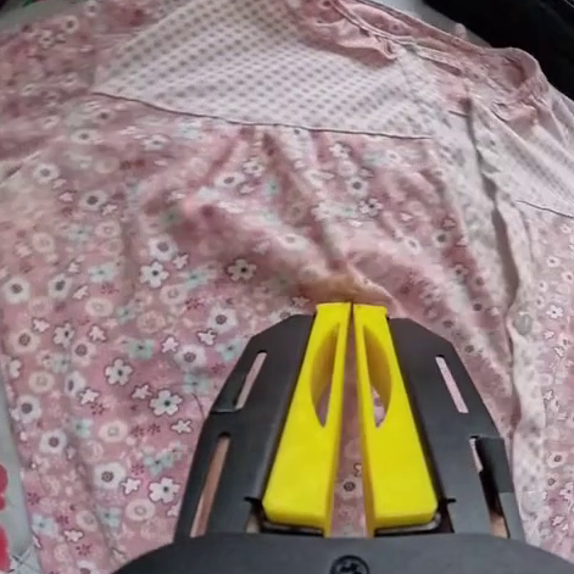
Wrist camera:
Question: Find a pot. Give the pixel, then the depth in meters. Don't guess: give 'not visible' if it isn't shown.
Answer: not visible

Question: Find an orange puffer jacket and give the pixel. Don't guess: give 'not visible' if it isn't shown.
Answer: not visible

Question: depth of the pink floral jacket at 230,198
Measure in meters. Number only. Don't guess: give 'not visible' if it isn't shown.
Answer: 0.212

